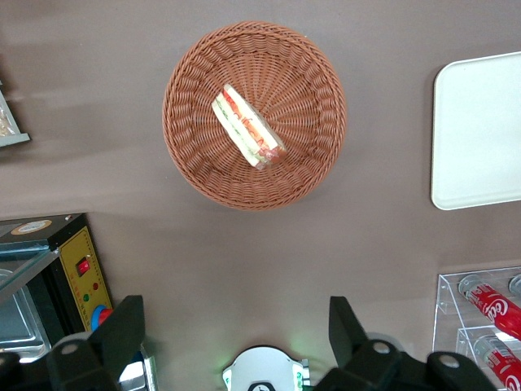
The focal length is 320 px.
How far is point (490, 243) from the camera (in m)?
0.638
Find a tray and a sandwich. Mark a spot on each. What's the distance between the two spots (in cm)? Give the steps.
Tray: at (477, 131), depth: about 56.3 cm
Sandwich: at (246, 127), depth: about 46.6 cm
Difference in the image plane: about 41.0 cm
Depth difference = 56.3 - 46.6 = 9.7 cm
Straight-line distance = sqrt(difference in the image plane^2 + depth difference^2) = sqrt(41.0^2 + 9.7^2) = 42.1 cm
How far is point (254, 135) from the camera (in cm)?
45.6
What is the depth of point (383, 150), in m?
0.575
